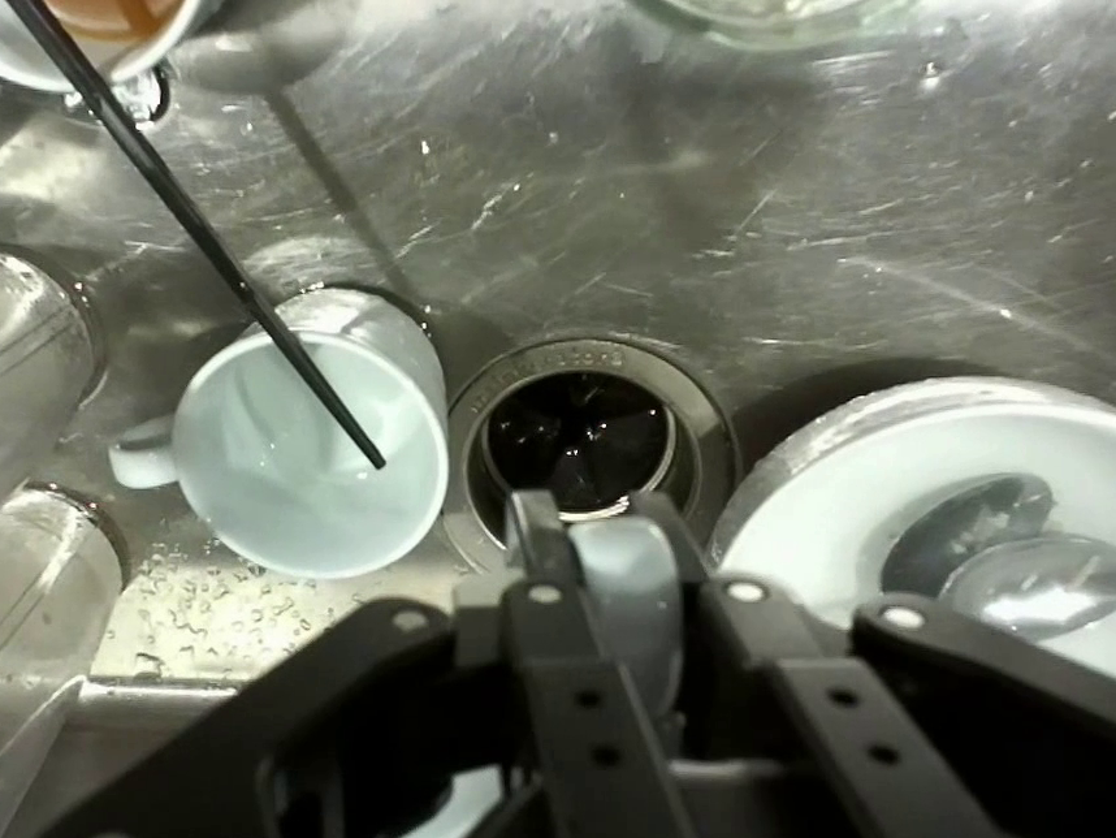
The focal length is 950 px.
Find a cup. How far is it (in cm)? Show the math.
Position in the image: (323, 515)
Edges: (222, 350), (400, 556)
Size in the image = √((400 - 222)² + (556 - 350)²) = 272 px
Physical size ≈ 8.8 cm
Depth = focal length · physical size / size in the image = 950 · 8.8 / 272 = 30.7 cm
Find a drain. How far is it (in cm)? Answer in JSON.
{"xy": [583, 420], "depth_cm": 37.9}
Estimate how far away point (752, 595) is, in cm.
12.8
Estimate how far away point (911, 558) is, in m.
0.33
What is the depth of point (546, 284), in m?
0.34
